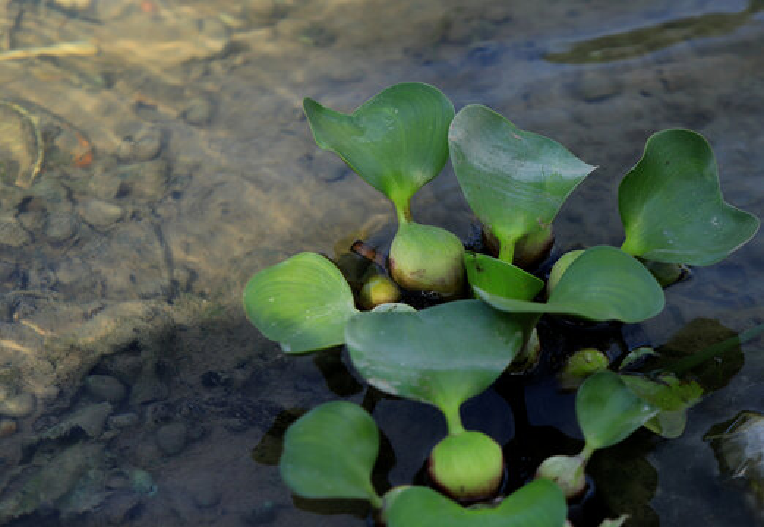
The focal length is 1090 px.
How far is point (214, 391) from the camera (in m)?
0.451
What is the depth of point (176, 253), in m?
0.519
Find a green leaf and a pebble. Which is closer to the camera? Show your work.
Green leaf: at (594, 290), depth ~ 38.0 cm
Pebble: at (145, 179), depth ~ 56.3 cm
Compare the depths: 38.0 < 56.3
Closer to the camera: green leaf
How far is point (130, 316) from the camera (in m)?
0.482
